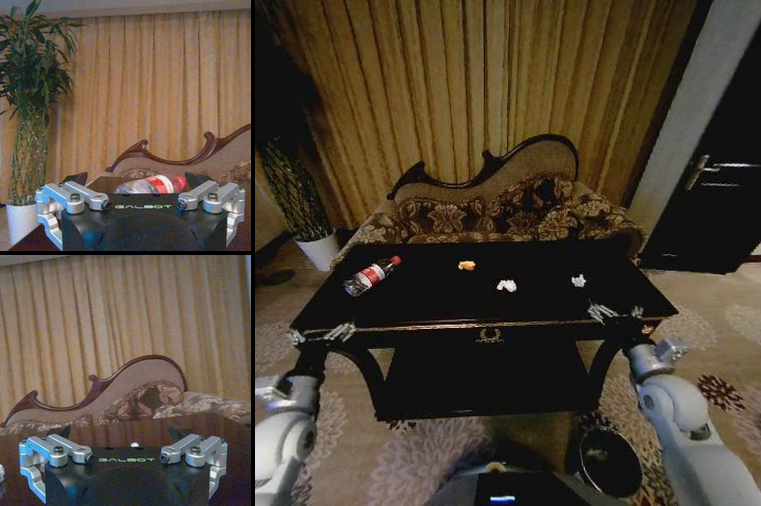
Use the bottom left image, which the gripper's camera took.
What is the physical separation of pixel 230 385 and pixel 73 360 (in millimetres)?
1790

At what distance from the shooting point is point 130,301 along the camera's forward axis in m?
2.317

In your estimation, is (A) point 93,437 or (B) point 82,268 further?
(B) point 82,268

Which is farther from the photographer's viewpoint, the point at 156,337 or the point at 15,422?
the point at 156,337

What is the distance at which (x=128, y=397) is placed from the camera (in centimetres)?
155.5

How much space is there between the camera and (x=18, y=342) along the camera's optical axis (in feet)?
7.427

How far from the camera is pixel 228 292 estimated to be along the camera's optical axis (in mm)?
2350

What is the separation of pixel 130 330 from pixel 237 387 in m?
1.368

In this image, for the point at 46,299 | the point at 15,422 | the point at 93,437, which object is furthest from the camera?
the point at 46,299

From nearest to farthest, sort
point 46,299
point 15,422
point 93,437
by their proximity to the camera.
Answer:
point 93,437 < point 15,422 < point 46,299

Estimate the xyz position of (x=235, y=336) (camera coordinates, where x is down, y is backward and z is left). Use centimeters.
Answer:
(-49.4, -237.3, -123.0)

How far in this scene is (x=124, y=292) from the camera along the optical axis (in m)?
2.312

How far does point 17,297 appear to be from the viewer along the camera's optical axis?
7.372ft

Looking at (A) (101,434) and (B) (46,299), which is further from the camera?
(B) (46,299)

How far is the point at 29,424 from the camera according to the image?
61.14 inches

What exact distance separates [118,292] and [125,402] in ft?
4.562

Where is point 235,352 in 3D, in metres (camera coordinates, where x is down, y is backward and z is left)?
(-0.313, -2.379, -1.228)

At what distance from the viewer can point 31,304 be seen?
225.3cm

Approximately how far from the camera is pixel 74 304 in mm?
2266

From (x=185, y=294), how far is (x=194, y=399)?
143.3 cm

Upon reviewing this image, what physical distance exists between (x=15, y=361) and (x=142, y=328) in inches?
59.52

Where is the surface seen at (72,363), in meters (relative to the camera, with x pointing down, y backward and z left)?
(-0.199, -2.287, 0.597)

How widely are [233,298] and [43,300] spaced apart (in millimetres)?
2133
